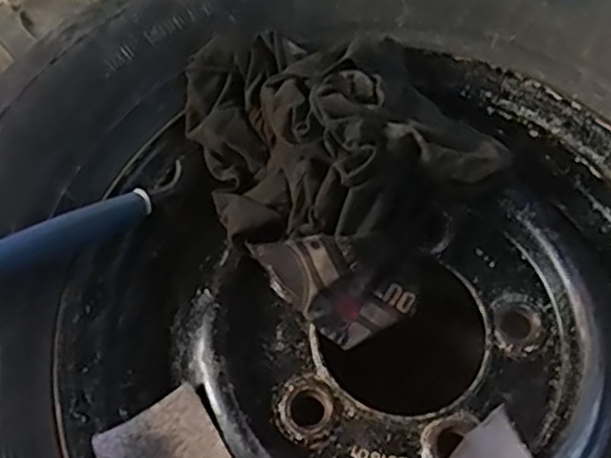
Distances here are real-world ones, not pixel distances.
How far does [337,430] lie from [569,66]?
0.325 m

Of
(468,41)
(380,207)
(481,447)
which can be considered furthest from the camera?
(468,41)

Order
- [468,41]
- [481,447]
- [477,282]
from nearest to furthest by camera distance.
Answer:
[481,447], [477,282], [468,41]

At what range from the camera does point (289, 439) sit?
1.436ft

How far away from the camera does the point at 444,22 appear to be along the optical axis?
1.758 feet

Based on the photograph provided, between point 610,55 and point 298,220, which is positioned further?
point 610,55

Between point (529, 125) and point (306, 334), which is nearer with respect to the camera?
point (306, 334)

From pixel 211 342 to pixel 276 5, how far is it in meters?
0.259

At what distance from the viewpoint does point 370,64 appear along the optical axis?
0.485 meters

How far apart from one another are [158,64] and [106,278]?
16.0 cm

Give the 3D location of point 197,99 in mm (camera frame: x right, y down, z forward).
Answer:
(-79, -95, 501)

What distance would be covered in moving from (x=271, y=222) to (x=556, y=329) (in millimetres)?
212

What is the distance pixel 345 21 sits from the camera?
53.0cm

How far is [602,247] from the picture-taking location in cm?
52.6

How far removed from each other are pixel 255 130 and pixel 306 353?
159 mm

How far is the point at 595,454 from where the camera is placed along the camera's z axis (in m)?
0.428

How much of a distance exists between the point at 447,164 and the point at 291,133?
4.10 inches

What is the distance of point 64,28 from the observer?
49.9 centimetres

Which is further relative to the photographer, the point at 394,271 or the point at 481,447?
the point at 394,271

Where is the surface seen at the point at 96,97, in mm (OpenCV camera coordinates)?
(-147, -92, 485)

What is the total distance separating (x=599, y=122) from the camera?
51.6cm

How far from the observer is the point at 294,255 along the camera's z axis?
430 millimetres

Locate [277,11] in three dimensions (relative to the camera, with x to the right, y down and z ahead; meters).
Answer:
(-0.021, -0.165, 0.520)
